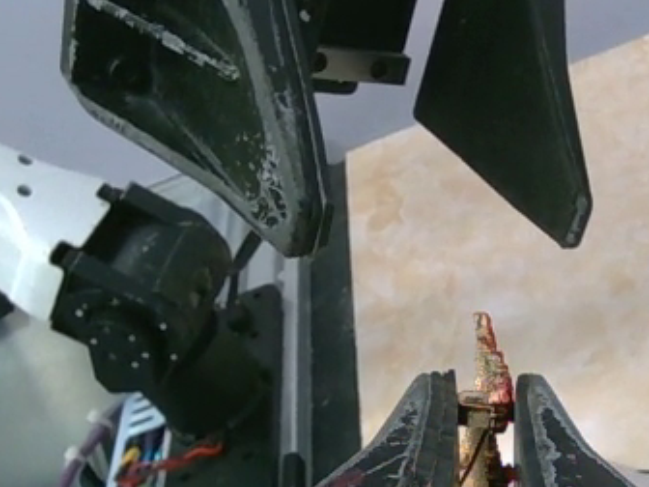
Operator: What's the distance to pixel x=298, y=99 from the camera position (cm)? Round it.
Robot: 16 centimeters.
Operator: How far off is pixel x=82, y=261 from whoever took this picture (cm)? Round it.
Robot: 44 centimeters.
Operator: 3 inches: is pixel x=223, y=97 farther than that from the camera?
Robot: Yes.
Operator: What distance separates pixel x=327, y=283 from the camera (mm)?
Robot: 613 millimeters.
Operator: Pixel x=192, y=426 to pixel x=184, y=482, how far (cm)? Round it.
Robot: 3 centimeters.
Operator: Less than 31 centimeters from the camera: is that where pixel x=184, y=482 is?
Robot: No.
